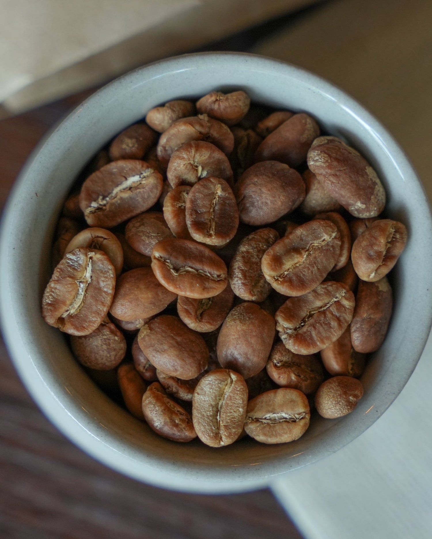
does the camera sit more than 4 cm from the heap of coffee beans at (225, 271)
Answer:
Yes.
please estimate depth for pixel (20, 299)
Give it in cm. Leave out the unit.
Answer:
8.8
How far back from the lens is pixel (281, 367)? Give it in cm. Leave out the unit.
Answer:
9.2
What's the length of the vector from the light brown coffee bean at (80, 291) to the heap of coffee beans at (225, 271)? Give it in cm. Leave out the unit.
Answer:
2.0
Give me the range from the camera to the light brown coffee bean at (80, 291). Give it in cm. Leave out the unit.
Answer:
9.2
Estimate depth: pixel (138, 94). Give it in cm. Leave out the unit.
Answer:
9.6
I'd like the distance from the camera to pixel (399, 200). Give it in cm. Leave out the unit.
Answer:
9.5
